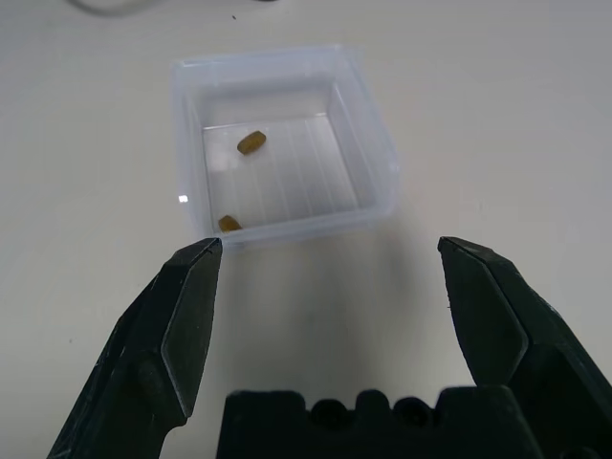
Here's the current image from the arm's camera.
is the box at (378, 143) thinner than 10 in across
Yes.

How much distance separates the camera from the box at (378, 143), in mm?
214 mm.

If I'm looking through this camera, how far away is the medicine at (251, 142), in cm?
21.1 cm.

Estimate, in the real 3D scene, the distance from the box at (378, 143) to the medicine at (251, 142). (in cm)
7.2 cm.

